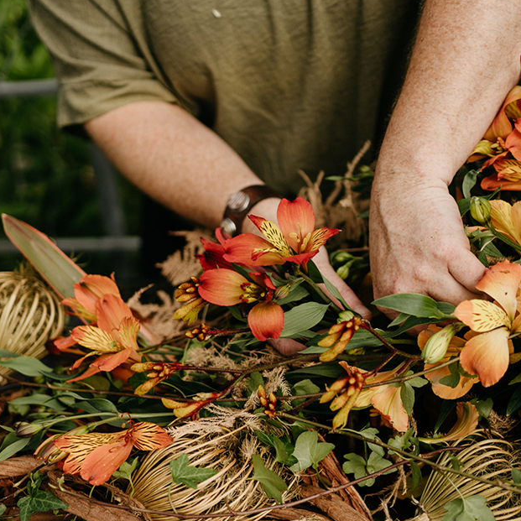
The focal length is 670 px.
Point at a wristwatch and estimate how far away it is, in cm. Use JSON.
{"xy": [243, 207], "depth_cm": 62.5}
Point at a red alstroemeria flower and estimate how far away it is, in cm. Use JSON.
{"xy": [103, 450], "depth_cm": 41.6}
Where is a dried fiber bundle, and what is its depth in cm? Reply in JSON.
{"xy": [213, 488], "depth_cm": 43.9}
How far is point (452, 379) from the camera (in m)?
0.40
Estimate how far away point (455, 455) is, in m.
0.43
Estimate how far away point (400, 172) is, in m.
0.49
